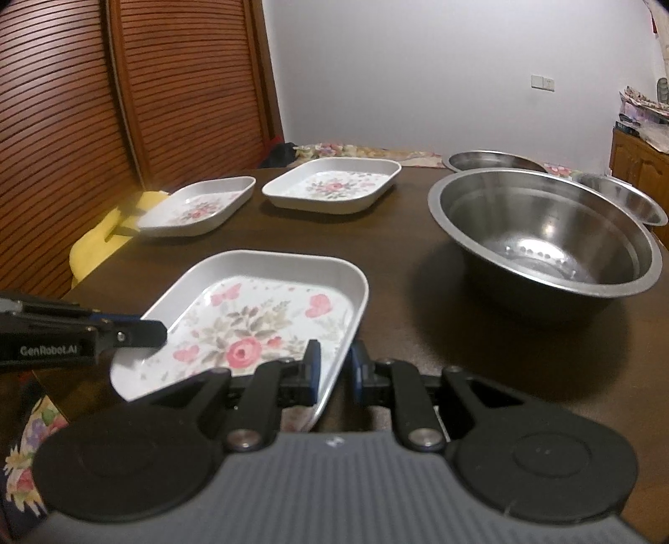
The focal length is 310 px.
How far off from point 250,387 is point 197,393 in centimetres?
1.5

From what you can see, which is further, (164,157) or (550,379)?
(164,157)

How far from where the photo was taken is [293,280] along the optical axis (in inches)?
7.81

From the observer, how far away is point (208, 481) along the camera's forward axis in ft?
0.140

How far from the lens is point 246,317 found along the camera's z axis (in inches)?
7.11

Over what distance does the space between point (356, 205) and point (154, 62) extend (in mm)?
917

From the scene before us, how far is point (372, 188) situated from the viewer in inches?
14.27

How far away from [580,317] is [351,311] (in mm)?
142

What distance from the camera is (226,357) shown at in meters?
0.158

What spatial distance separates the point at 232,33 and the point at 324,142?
1.297 m

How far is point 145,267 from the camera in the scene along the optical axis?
28.6cm

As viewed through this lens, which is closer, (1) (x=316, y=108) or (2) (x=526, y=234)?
(2) (x=526, y=234)

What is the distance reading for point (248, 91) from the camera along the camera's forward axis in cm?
112.9

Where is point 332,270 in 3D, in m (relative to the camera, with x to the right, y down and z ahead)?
(-0.003, -0.004, 0.186)

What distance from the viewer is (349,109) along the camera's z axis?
6.463 feet

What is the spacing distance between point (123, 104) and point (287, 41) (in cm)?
169.6

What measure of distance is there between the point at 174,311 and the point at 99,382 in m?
0.083

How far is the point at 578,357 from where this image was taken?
0.444ft

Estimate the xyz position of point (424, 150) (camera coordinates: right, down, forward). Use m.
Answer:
(0.602, -0.876, 1.969)

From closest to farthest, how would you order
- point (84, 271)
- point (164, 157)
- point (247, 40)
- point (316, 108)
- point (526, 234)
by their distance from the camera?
point (526, 234) < point (84, 271) < point (164, 157) < point (247, 40) < point (316, 108)

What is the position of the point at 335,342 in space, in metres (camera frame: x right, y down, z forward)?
(-0.001, 0.034, 0.158)

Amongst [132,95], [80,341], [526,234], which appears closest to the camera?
[80,341]

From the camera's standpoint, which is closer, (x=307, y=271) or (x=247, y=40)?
(x=307, y=271)
